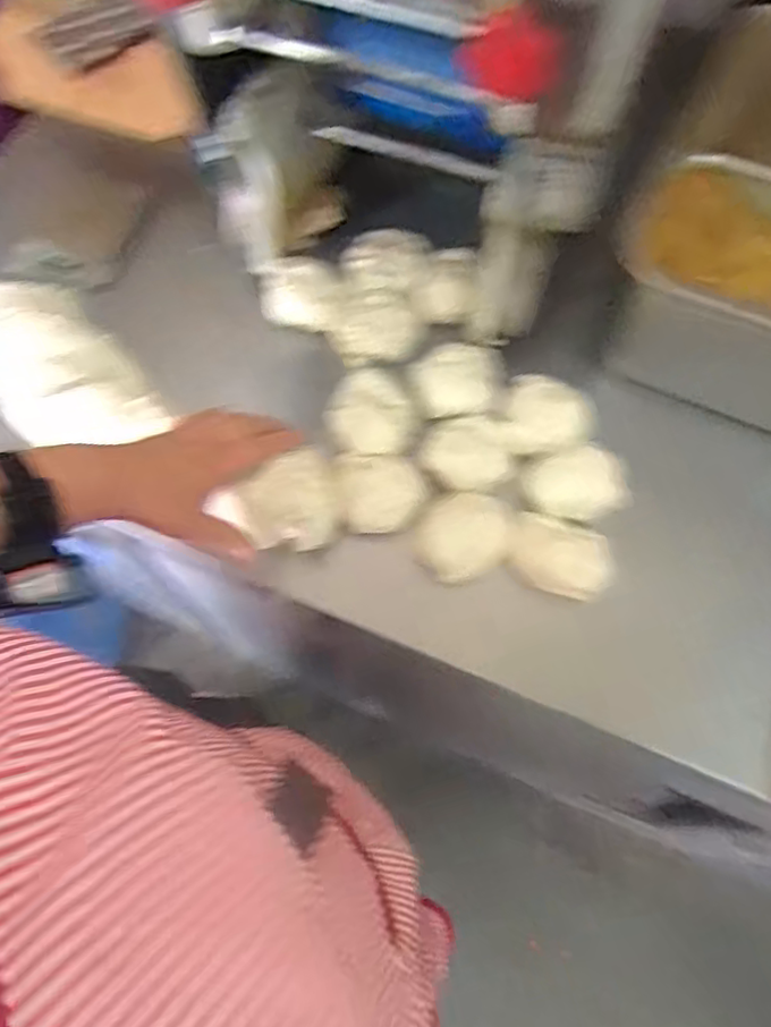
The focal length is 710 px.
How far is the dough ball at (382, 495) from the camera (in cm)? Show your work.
Opposite edges: (340, 494), (429, 494)
Real size ≈ 7.3 cm
Size in the image = 429 − 340 = 89 px
Distance = focal length × real size ÷ size in the image = 710 × 7.3 ÷ 89 = 58.2 cm
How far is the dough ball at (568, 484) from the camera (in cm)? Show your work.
Opposite edges: (518, 482), (628, 482)
Real size ≈ 9.0 cm
Size in the image = 628 − 518 = 110 px
Distance = focal length × real size ÷ size in the image = 710 × 9.0 ÷ 110 = 58.1 cm
